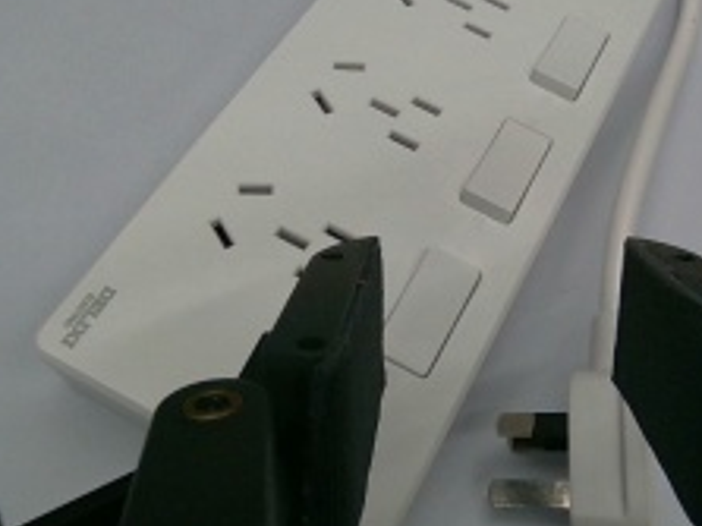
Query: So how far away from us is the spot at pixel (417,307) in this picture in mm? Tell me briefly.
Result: About 154 mm from the camera.
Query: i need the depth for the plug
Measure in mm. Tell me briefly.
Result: 131 mm from the camera.
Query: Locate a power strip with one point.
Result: (388,149)
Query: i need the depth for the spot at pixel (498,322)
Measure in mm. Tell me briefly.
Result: Roughly 153 mm from the viewpoint.
